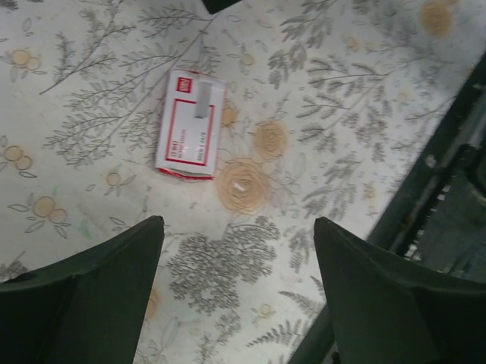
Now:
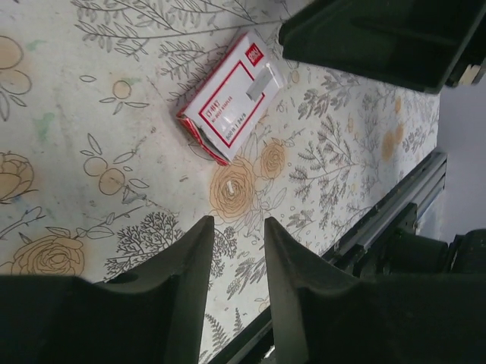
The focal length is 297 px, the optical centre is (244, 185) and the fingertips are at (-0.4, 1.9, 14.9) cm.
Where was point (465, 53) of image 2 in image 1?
out of view
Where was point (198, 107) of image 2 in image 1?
[163, 155]
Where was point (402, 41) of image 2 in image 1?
out of view
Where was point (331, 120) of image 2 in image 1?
[320, 60]
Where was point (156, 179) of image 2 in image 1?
[172, 217]
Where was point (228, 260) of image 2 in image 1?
[275, 242]
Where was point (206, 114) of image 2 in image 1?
[171, 156]
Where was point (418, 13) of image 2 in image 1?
out of view
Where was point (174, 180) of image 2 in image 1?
[185, 210]
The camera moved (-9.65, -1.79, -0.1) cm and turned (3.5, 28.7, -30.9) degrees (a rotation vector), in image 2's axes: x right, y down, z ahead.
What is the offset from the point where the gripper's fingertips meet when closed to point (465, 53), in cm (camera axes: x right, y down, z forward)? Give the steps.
In image 1: out of view, so can't triangulate
Depth by eye ≈ 15.0 cm
Right of the camera ≈ 11.4 cm
Down from the camera ≈ -6.8 cm
From the fingertips = (right, down, depth) − fingertips = (11.4, -6.8, 15.0) − (-0.4, 1.9, 14.9) = (11.8, -8.7, 0.1) cm
Between the fingers? no
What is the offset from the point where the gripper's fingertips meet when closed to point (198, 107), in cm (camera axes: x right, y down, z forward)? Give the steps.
In image 1: (163, 155)
Lens distortion: small
Corrected for the turn = (163, 155) rotated by (-3.5, -28.7, 30.9) degrees = (5, 71)
Parallax in x = 5 − 198 = -193 px
Pixels from centre = 5 − 244 = -239 px
Depth = (focal length × move right − pixels from centre × move ahead) ÷ parallax = (297 × (-9.65) − (-239) × (-0.1)) ÷ (-193) = (-2866.05 − 23.9) ÷ (-193) = -2889.95 ÷ (-193) = 15.0 cm
Right of the camera = (x − centre x) × depth ÷ focal length = (198 − 244) × 15.0 ÷ 297 = -2.3 cm
Down from the camera = (y − centre y) × depth ÷ focal length = (107 − 185) × 15.0 ÷ 297 = -3.9 cm
From the fingertips = (right, down, depth) − fingertips = (-2.3, -3.9, 15.0) − (-0.4, 1.9, 14.9) = (-1.9, -5.8, 0.1) cm
Between the fingers? no
